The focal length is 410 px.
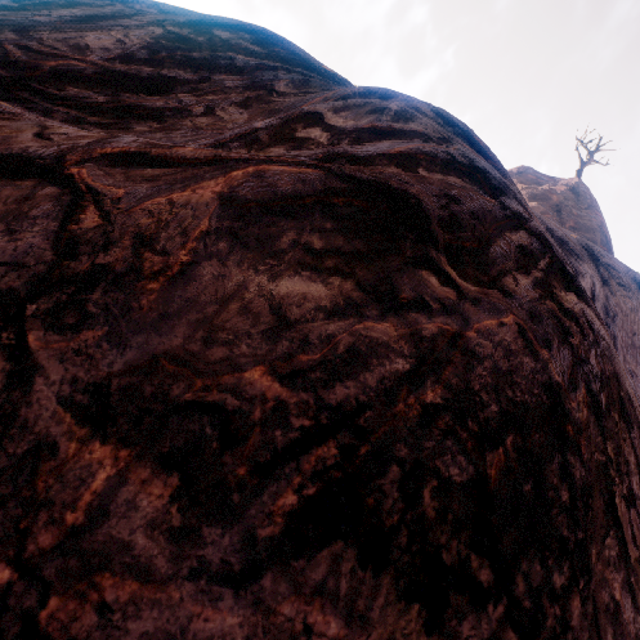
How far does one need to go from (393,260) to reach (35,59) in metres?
3.50

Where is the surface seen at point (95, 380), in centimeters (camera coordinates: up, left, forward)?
(-10, 38, 73)

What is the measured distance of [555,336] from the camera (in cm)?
113

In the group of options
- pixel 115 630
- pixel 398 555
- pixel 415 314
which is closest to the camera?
pixel 115 630

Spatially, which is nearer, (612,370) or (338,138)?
(612,370)

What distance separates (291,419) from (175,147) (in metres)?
0.88

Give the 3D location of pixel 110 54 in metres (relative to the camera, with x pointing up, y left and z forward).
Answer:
(2.20, 1.73, 3.32)

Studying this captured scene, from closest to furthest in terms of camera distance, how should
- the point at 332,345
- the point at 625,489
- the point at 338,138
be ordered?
the point at 332,345
the point at 625,489
the point at 338,138

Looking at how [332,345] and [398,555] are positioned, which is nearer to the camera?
[398,555]

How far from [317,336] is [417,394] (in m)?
0.24

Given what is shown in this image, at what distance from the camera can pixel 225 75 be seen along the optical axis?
356cm

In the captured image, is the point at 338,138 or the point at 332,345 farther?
the point at 338,138

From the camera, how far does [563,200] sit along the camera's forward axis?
71.9 feet

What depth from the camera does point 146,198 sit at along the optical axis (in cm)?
99

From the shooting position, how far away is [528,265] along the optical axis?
4.20 ft

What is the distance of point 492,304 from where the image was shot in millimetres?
1071

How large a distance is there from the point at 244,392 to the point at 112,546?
0.29 metres

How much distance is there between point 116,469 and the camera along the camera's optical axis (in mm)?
668

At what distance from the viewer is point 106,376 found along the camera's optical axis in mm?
738

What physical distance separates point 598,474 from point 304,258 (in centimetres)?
89

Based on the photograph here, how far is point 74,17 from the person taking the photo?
13.5 feet

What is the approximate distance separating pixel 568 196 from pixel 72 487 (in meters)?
26.7

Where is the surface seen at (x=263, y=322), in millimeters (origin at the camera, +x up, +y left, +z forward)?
(-3, 114, 848)
